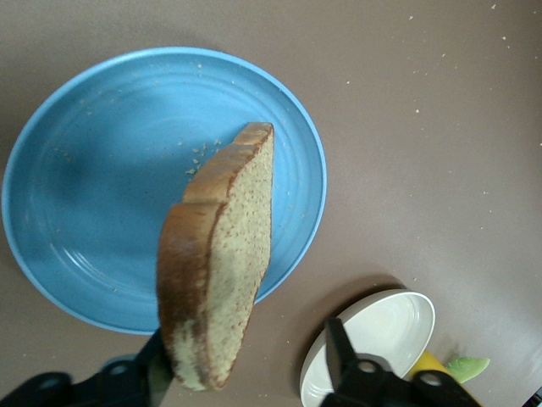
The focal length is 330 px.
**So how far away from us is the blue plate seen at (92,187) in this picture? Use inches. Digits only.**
8

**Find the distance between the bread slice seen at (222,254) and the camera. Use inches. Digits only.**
4

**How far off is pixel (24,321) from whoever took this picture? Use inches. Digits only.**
9

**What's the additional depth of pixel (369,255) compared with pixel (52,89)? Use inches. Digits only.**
7

